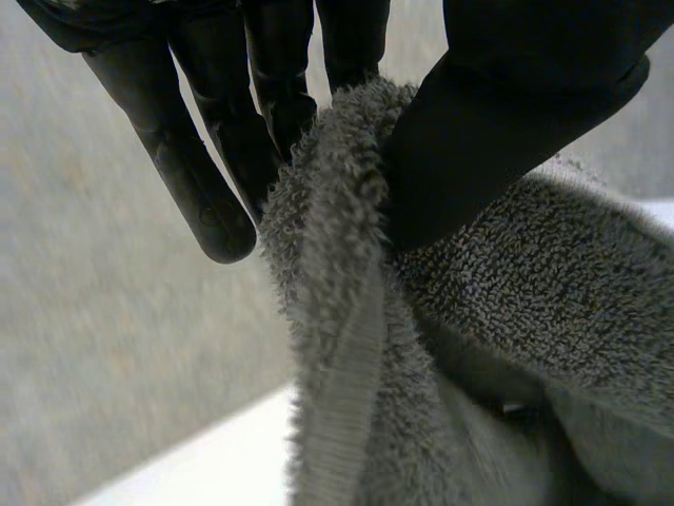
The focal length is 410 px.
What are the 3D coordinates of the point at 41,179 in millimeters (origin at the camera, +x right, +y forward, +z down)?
(-385, 532, -100)

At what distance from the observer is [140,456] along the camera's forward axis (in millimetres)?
586

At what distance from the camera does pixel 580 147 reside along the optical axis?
2.755ft

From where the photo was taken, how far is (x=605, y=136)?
0.853m

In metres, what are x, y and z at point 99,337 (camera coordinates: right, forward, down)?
(-0.328, 0.564, 0.112)

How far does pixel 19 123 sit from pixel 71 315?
0.254m

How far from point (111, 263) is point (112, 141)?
0.165 meters

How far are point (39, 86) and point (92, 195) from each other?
0.148 meters

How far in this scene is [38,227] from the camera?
533mm

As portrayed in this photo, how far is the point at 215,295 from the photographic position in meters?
0.614

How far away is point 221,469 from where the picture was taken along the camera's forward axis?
0.526 metres

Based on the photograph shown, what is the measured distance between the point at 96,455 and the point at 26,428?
94 mm

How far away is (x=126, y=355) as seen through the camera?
0.576 m

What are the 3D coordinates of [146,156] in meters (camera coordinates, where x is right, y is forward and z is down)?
(-0.267, 0.574, -0.139)

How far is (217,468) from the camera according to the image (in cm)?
53.0

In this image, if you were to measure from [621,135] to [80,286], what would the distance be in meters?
1.042

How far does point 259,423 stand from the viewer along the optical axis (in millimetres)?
587

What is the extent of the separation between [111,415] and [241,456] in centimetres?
19.9
